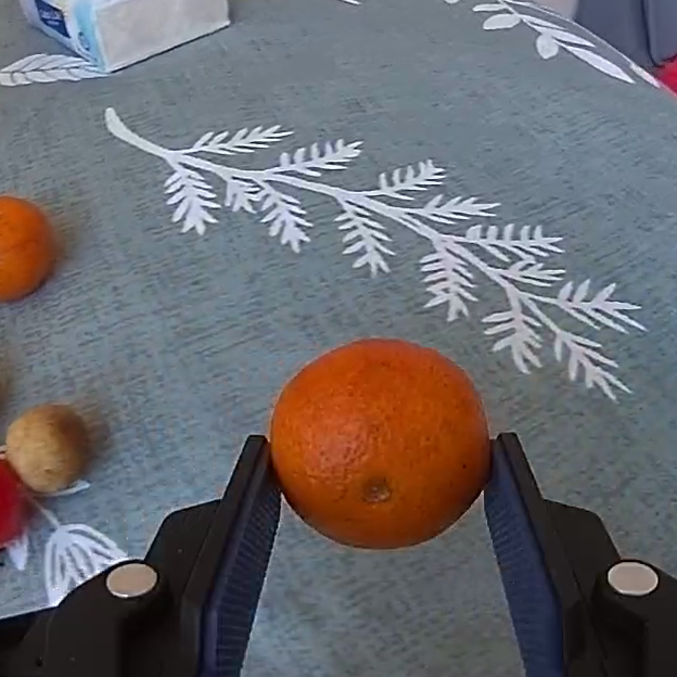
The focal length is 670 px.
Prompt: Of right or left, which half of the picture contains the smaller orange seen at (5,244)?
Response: Left.

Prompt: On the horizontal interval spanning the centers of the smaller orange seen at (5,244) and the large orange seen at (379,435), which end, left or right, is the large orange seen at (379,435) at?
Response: Right.

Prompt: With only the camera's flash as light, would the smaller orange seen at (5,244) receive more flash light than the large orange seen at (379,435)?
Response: No.

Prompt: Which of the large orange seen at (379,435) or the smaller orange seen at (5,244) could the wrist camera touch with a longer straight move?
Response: The smaller orange.

